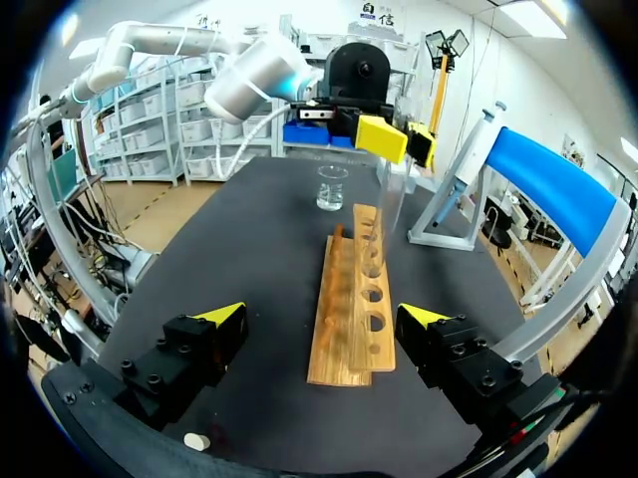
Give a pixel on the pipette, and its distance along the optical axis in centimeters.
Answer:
(478,159), 22.6 centimeters

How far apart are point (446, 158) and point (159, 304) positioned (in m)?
2.731

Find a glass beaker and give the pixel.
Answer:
[331, 187]

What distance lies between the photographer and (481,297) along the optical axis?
0.282 metres

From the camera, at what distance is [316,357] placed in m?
0.199

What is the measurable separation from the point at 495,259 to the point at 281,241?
2127mm

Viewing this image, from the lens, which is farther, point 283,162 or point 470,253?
point 283,162

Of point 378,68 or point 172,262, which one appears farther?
point 172,262

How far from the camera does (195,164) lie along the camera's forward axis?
192.5 cm

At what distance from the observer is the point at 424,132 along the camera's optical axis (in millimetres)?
129

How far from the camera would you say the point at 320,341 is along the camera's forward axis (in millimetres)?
215

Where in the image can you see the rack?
[355,308]

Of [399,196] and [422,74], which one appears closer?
[399,196]

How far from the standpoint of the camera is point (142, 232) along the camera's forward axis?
1.413m

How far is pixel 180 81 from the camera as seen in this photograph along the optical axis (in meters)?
1.555

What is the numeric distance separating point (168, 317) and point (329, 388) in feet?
0.753

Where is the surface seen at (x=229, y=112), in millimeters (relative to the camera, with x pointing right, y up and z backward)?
(-146, 189, -267)

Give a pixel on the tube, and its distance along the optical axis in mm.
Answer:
(393, 199), 161 mm

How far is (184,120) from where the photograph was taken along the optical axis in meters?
1.938

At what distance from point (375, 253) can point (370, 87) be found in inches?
6.91

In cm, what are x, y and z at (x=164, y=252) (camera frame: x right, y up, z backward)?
(-29.4, -3.7, -31.0)
